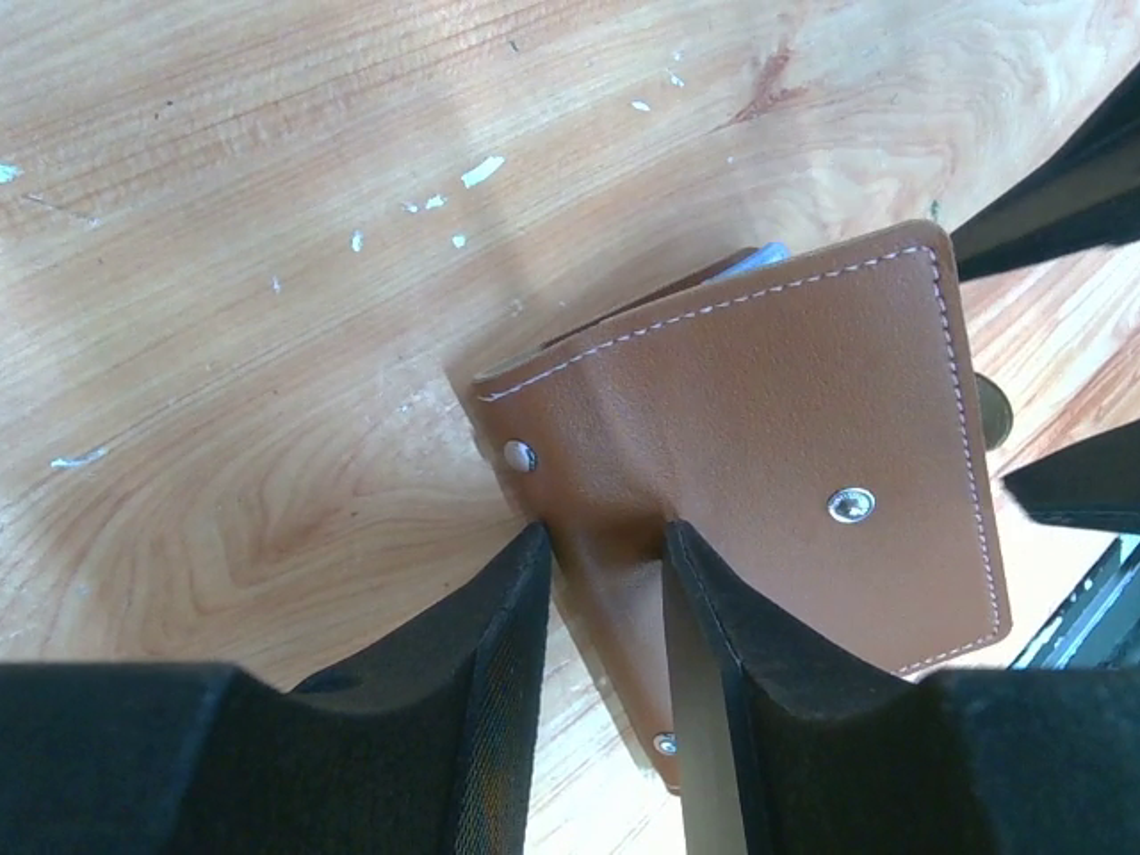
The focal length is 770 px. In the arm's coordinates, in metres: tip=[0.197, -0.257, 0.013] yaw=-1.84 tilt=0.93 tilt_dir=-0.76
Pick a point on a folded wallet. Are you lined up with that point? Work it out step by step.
Folded wallet: pixel (763, 481)
Going straight down, the gripper lands at: (601, 531)
Error right in the picture ~ 0.023 m
Error up in the picture ~ 0.011 m
Picture right, in the arm's axes = (cos(yaw), sin(yaw)) = (cos(-1.84), sin(-1.84)) = (-0.266, -0.964)
Picture up, in the arm's axes = (-sin(yaw), cos(yaw)) = (0.964, -0.266)
Move = error right * picture right + error up * picture up = 0.023 * (-0.266, -0.964) + 0.011 * (0.964, -0.266) = (0.004, -0.025) m
Target = tip + move = (0.197, -0.257) + (0.004, -0.025) = (0.201, -0.282) m
Distance to move = sqrt(0.004**2 + (-0.025)**2) = 0.025 m
Lined up (within 0.02 m)? 0.025 >= 0.02, so no
